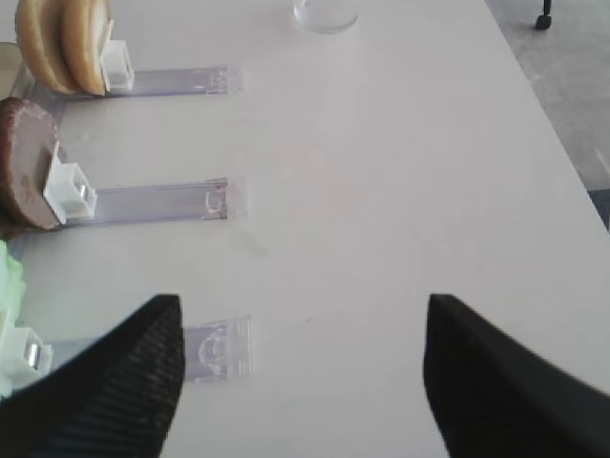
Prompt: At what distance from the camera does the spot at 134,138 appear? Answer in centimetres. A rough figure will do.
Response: 40 cm.

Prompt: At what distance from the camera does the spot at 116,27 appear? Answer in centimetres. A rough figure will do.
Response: 48 cm.

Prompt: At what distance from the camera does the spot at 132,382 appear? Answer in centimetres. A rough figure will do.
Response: 9 cm.

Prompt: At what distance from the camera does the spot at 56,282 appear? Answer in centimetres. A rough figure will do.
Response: 32 cm.

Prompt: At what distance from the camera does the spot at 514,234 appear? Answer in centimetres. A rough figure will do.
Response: 36 cm.

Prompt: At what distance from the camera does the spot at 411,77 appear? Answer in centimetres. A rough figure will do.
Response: 46 cm.

